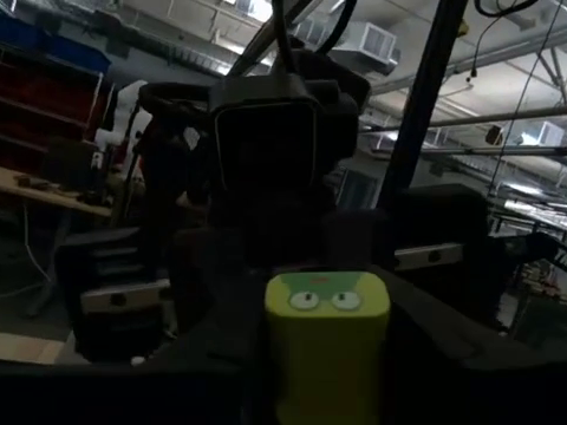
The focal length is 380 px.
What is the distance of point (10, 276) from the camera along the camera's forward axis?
2742 mm

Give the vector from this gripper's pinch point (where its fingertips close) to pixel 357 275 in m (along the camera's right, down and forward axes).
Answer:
(0.006, -0.006, -0.026)

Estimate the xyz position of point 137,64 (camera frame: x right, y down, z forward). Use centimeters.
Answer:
(-170.2, -172.8, 445.5)

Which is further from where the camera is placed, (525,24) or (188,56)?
(188,56)

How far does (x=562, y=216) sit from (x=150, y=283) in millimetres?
5897

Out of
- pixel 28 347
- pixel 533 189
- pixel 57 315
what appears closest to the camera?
pixel 28 347

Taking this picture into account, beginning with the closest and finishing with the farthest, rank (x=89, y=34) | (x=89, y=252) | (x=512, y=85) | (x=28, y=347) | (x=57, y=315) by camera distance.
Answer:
(x=89, y=252) < (x=28, y=347) < (x=57, y=315) < (x=512, y=85) < (x=89, y=34)

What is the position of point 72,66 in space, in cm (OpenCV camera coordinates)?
(-195.9, -135.4, 353.6)

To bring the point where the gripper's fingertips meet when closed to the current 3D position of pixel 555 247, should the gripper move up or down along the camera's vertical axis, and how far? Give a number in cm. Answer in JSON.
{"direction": "down", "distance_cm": 3.9}

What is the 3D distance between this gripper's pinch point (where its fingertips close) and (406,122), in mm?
570

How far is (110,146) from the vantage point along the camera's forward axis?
7.887 ft

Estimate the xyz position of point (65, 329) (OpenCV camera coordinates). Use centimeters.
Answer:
(-133.1, 71.9, 231.2)

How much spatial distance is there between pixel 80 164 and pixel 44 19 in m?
2.690

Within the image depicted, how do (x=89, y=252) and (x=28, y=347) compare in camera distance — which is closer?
(x=89, y=252)

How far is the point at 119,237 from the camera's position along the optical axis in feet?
0.537

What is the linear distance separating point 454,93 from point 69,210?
13.747ft

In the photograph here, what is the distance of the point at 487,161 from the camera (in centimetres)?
497.3

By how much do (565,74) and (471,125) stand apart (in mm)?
1346

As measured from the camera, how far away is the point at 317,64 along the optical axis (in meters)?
0.232

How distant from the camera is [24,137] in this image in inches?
134.38

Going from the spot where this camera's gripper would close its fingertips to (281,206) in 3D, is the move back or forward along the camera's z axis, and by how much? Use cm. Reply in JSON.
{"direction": "forward", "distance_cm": 6.6}

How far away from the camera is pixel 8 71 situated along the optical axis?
3.421 m

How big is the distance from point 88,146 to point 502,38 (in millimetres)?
3585

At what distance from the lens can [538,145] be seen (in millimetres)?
4567

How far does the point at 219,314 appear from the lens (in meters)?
0.073

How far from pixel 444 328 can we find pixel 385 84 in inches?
194.11

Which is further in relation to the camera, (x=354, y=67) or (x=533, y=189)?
(x=533, y=189)
